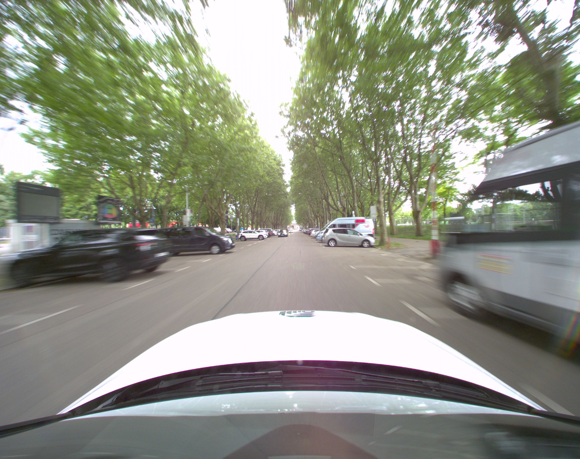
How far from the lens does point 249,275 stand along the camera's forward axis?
7353 mm

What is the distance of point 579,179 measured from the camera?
2372mm

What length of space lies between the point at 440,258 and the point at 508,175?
1.76 metres

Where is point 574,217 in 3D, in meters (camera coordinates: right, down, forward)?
(3.14, -0.12, 2.44)

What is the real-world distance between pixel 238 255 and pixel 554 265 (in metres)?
12.7

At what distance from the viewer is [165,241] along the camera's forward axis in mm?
8285

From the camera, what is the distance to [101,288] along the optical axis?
6.33 m

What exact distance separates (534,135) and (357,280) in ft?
15.3

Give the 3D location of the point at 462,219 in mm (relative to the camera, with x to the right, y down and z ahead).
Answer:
(3080, -163, 3978)

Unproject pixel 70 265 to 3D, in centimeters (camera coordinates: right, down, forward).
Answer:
(-716, 116, 694)

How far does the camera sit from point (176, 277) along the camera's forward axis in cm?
753

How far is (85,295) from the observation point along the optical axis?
5.69 meters

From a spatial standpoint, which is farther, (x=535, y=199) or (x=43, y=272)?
(x=43, y=272)

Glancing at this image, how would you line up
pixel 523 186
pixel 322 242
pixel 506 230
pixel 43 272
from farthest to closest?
pixel 322 242 > pixel 43 272 > pixel 506 230 > pixel 523 186

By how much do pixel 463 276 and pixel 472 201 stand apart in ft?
4.29

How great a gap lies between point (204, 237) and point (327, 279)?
1056 cm

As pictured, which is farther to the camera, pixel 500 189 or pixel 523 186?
pixel 500 189

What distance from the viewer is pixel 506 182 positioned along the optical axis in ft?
10.1

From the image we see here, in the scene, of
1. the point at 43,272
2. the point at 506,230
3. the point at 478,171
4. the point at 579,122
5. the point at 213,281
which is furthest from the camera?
the point at 43,272

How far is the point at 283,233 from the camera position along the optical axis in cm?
4319

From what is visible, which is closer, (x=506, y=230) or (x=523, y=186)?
(x=523, y=186)

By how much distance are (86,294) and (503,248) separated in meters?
9.01

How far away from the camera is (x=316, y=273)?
24.4 ft
